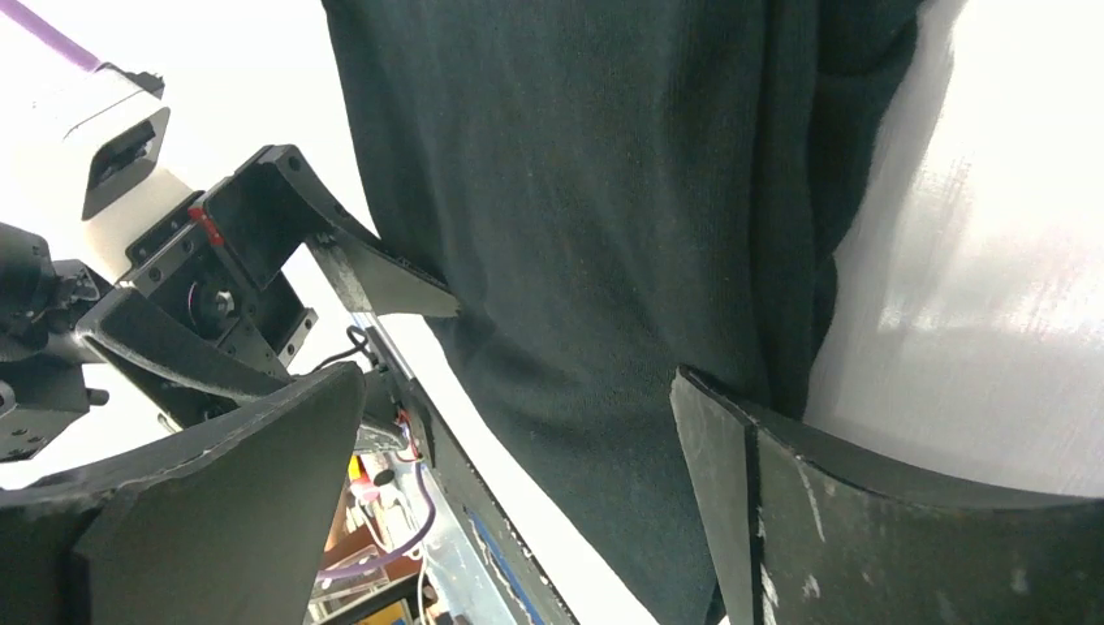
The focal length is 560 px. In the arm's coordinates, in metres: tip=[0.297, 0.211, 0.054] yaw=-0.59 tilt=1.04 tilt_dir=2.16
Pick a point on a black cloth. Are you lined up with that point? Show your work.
Black cloth: at (615, 149)
Going straight down, the gripper lands at: (618, 340)
Error right in the picture ≈ 0.000 m
Error up in the picture ≈ 0.056 m
Picture right, in the arm's axes = (cos(yaw), sin(yaw)) = (cos(-0.59), sin(-0.59)) = (0.831, -0.556)
Picture up, in the arm's axes = (-sin(yaw), cos(yaw)) = (0.556, 0.831)
Move = error right · picture right + error up · picture up = 0.000 · (0.831, -0.556) + 0.056 · (0.556, 0.831) = (0.031, 0.047) m
New position = tip + move = (0.297, 0.211) + (0.031, 0.047) = (0.328, 0.258) m
Length of the move = √(0.031² + 0.047²) = 0.056 m
Lined up (within 0.02 m)? 0.056 ≥ 0.02, so no
